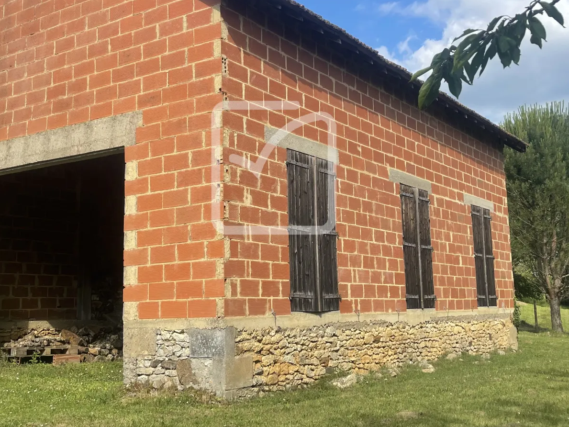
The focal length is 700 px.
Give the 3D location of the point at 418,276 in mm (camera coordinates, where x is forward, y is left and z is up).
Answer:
(12510, -2346, -1095)

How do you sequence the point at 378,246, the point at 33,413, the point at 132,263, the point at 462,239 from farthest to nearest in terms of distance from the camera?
1. the point at 462,239
2. the point at 378,246
3. the point at 132,263
4. the point at 33,413

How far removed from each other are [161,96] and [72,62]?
186cm

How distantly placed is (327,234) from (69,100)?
13.4ft

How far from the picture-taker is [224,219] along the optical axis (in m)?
8.16

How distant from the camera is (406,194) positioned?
12485 millimetres

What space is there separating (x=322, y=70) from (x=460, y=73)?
7808 millimetres

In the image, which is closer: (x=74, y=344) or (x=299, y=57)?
(x=299, y=57)

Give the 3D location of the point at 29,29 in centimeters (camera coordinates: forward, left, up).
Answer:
(1044, 387, 278)

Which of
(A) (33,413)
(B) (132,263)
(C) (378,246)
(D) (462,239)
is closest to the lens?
(A) (33,413)

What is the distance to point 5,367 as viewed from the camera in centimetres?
1085

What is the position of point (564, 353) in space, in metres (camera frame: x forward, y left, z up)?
(15.70, -6.11, -3.04)

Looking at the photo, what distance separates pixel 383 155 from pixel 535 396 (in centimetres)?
466

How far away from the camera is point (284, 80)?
9615 mm

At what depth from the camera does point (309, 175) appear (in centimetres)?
982

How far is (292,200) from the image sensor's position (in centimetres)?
943

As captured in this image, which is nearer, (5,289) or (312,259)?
(312,259)

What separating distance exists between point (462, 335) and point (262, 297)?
267 inches

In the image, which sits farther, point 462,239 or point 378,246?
point 462,239

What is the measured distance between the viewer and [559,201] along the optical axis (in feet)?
85.3

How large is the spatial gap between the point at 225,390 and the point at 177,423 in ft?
3.49

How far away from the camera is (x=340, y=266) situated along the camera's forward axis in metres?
10.3

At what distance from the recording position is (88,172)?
13353 millimetres
